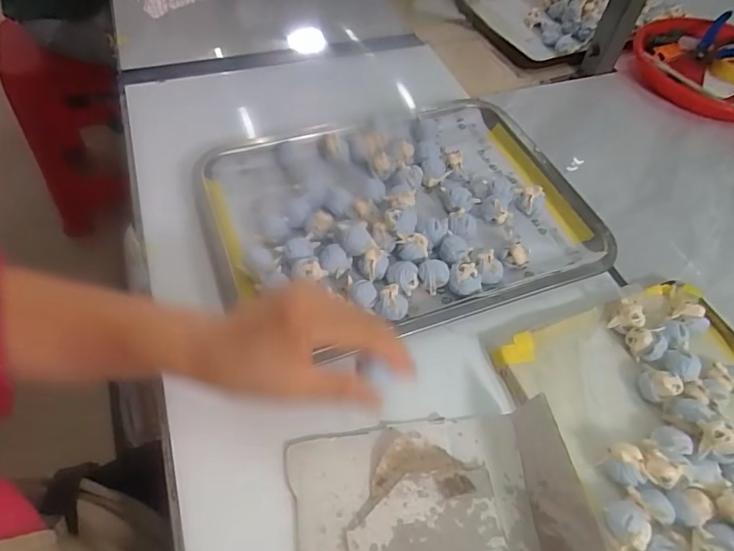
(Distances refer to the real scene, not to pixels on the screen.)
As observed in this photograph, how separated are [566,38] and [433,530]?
2.203 ft

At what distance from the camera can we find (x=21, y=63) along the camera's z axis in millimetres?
1186

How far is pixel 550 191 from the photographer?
500mm

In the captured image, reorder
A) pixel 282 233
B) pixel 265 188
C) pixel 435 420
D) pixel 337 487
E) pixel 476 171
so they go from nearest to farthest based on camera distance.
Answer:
1. pixel 337 487
2. pixel 435 420
3. pixel 282 233
4. pixel 265 188
5. pixel 476 171

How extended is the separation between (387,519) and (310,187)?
29.5 cm

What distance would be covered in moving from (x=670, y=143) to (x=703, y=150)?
0.039m

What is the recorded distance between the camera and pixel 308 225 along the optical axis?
1.413 ft

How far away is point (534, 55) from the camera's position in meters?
0.685

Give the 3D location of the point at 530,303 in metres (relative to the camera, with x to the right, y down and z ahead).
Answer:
(0.144, 0.025, 0.424)

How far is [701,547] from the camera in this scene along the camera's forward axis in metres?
0.286

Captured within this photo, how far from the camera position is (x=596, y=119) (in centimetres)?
59.9

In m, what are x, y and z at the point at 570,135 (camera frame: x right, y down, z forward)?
(0.245, -0.169, 0.582)

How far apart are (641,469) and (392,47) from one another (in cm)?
58.0

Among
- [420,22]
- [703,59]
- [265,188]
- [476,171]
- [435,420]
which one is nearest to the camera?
[435,420]

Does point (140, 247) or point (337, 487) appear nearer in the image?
point (337, 487)

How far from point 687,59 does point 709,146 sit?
172 millimetres

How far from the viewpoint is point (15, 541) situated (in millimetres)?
208

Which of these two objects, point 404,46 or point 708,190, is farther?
point 404,46

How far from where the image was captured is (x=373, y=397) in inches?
11.52

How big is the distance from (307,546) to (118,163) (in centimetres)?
154.7

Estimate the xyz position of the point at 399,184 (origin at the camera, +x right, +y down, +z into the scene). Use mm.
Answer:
(31, -88, 463)

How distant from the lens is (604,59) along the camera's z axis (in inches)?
26.18
